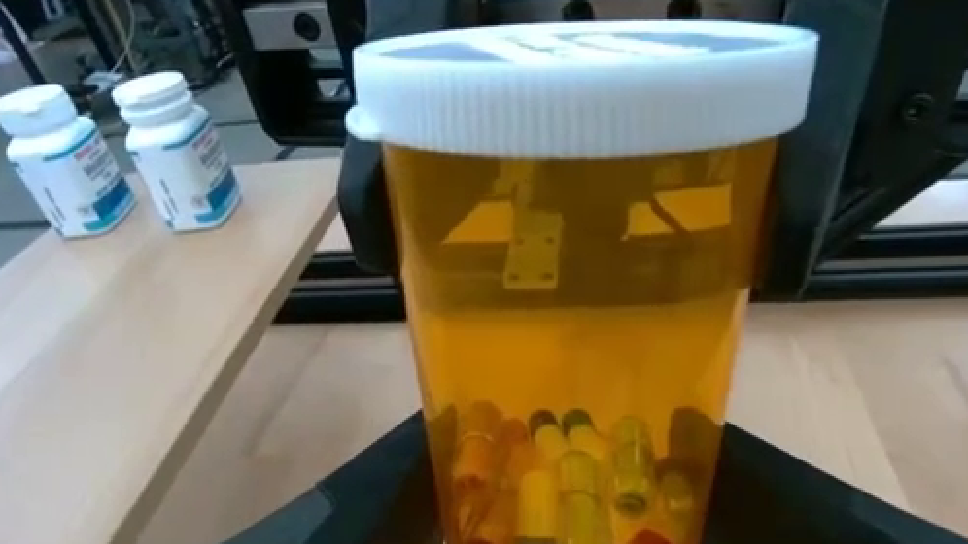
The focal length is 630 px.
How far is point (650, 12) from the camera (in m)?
0.116
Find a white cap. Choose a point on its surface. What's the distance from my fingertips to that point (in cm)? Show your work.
Where the fingertips would meet: pixel (558, 445), depth ≈ 11.0 cm
White cap: pixel (657, 86), depth ≈ 5.4 cm
Ahead = object depth - fingertip depth = 5.4 - 11.0 = -5.6 cm
Right of the fingertips ≈ 0.3 cm
Down from the fingertips ≈ -4.0 cm
Straight-line distance = √(ahead² + right² + down²) = √((-5.6)² + 0.3² + (-4.0)²) = 6.9 cm
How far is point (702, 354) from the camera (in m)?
0.070
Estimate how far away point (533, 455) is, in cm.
7.5
